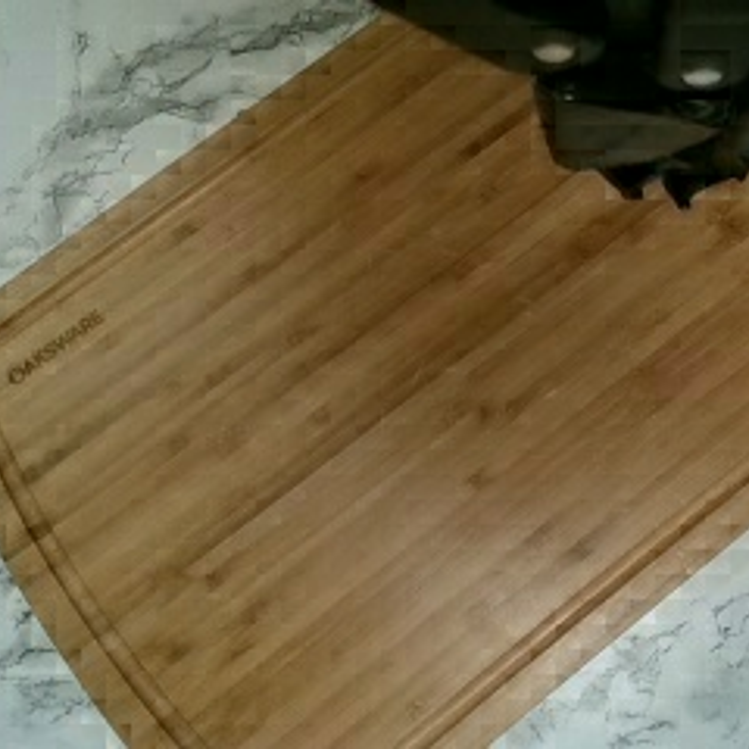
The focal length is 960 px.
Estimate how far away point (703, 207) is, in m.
0.443
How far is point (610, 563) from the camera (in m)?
0.412
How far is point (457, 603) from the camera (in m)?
0.411
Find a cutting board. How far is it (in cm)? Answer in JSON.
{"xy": [463, 407], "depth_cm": 42.7}
